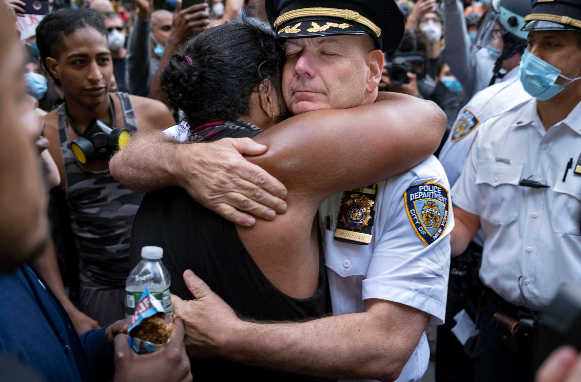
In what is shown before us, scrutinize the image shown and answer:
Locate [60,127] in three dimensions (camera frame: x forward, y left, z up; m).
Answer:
(3.12, 1.52, 0.42)

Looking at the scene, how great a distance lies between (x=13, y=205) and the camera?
25.9 inches

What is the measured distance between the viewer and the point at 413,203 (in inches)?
62.4

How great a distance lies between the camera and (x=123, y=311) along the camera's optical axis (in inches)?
124

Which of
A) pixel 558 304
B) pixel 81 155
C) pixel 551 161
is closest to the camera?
pixel 558 304

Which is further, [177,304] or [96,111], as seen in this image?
[96,111]

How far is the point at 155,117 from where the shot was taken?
3303mm

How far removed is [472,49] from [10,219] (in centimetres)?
468

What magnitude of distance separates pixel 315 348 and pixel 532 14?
2.01 m

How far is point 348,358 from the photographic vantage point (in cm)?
144

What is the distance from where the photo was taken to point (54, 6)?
4.23 m

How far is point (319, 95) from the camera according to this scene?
1.66 m

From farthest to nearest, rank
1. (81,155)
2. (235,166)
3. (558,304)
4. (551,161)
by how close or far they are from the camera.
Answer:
(81,155), (551,161), (235,166), (558,304)

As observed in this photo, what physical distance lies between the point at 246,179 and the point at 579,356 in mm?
978

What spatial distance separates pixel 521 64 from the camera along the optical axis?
2469mm

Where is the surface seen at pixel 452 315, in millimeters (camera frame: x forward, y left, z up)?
(3234, -1109, -850)

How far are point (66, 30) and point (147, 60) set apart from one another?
1028mm

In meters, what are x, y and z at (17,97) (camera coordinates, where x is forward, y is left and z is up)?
(0.67, 0.39, 0.13)

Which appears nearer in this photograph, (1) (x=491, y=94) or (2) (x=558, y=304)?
(2) (x=558, y=304)

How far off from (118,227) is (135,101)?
0.94m

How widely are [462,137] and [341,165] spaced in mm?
2048

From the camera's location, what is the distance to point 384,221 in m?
1.65

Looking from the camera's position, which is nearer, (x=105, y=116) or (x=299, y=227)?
(x=299, y=227)
